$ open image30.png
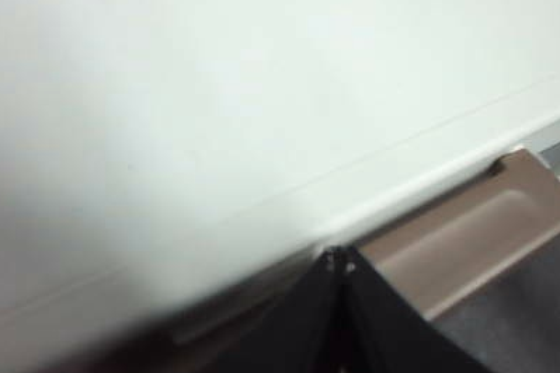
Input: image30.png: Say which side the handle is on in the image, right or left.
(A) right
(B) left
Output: A
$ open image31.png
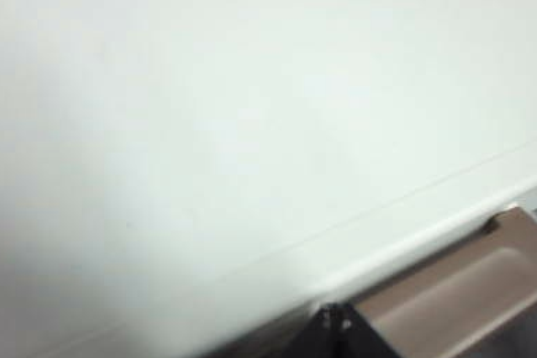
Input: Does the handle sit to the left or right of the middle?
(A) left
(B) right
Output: B
